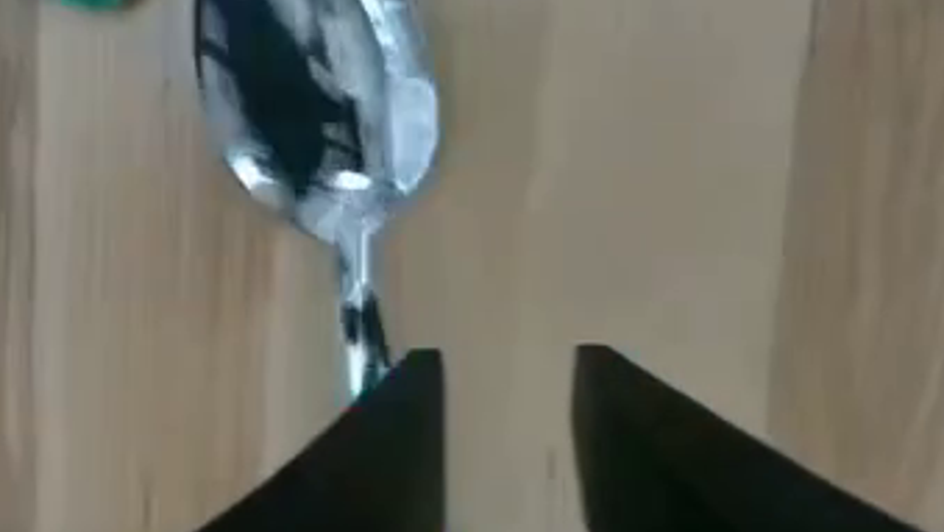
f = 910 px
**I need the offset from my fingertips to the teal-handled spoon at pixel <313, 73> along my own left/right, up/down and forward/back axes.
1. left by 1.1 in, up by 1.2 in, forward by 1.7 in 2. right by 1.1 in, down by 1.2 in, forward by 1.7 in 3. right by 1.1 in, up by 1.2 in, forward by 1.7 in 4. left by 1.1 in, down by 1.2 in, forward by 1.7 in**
1

